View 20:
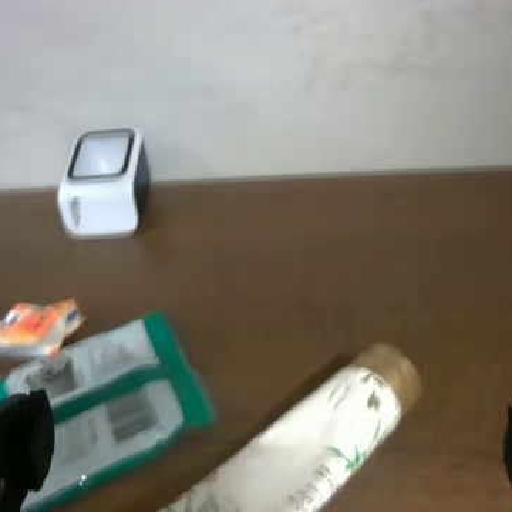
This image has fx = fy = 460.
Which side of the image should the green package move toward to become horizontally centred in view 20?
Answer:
Right
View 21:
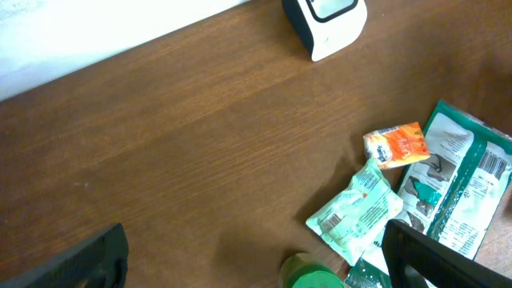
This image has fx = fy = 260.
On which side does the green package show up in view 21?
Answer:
Right
